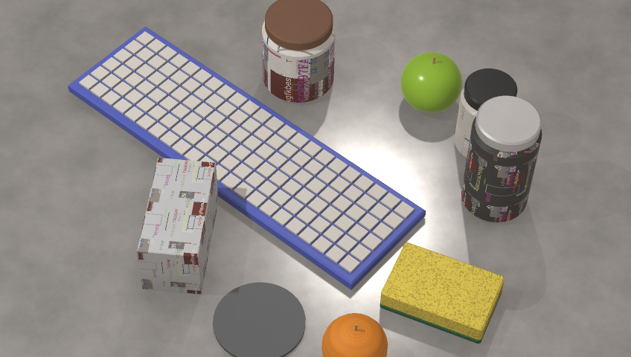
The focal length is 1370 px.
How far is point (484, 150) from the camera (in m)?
1.434
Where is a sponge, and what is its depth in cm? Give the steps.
Position in the image: (442, 292)
Edges: (390, 273), (493, 311)
Size in the image = √((493 − 390)² + (311 − 273)²) = 110 px
Real size ≈ 11.5 cm
Depth = focal length × real size ÷ size in the image = 1370 × 11.5 ÷ 110 = 143.2 cm
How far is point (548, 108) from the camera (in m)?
1.629
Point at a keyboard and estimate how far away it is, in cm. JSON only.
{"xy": [251, 155], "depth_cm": 155.5}
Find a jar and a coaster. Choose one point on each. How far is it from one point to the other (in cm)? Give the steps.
Jar: at (501, 158), depth ≈ 143.0 cm
Coaster: at (259, 321), depth ≈ 143.4 cm
Gap across the image ≈ 30.5 cm
Depth gap = 143.4 − 143.0 = 0.4 cm
Straight-line distance = √(gap across the image² + depth gap²) = √(30.5² + 0.4²) = 30.5 cm
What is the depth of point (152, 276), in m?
1.440
